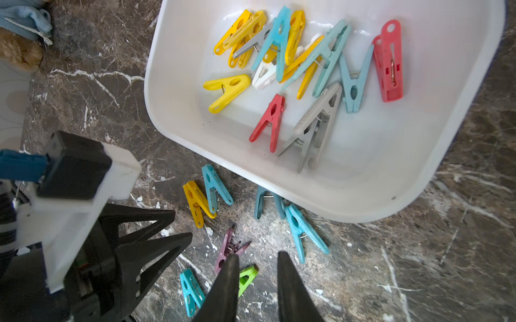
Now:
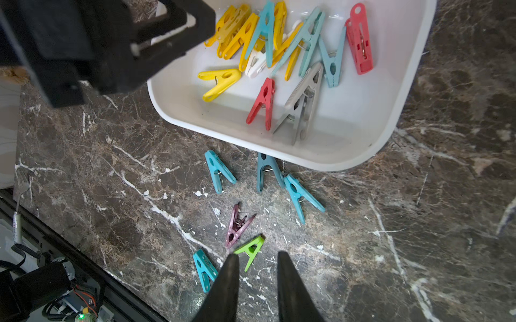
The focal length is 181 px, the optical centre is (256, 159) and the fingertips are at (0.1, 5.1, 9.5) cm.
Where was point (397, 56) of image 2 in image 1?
[436, 89]
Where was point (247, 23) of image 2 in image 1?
[261, 30]
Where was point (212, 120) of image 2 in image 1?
[213, 133]
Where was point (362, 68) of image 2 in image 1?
[389, 95]
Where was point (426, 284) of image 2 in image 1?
out of view
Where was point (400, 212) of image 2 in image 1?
[419, 269]
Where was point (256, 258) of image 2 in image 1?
[246, 290]
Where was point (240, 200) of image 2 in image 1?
[235, 224]
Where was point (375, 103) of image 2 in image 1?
[402, 139]
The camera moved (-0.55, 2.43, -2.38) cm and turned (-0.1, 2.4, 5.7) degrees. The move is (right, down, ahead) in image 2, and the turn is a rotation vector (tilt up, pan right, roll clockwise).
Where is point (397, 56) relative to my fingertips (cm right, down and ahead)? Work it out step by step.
Same point in image 1: (436, 89)
Lens distortion: small, but non-square pixels can throw off triangulation
Depth ≈ 15.1 cm
Right of the camera ≈ 11.7 cm
Down from the camera ≈ -8.1 cm
Offset = (right, down, depth) - fingertips = (11.7, -8.1, 15.1) - (0.1, 5.1, 9.5) = (11.6, -13.2, 5.6) cm
If I closed now, would that point be between the fingertips? no
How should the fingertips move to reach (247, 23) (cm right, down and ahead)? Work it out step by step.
Same point in image 1: (261, 30)
Lens distortion: small
Corrected for the turn = (261, 30) rotated by (0.1, -2.4, -5.7) degrees = (241, 30)
Parallax in y = 30 - 23 = 7 px, too small to triangulate
Depth ≈ 20.1 cm
Right of the camera ≈ -1.0 cm
Down from the camera ≈ -14.1 cm
Offset = (right, down, depth) - fingertips = (-1.0, -14.1, 20.1) - (0.1, 5.1, 9.5) = (-1.1, -19.2, 10.6) cm
If I closed now, would that point be between the fingertips? no
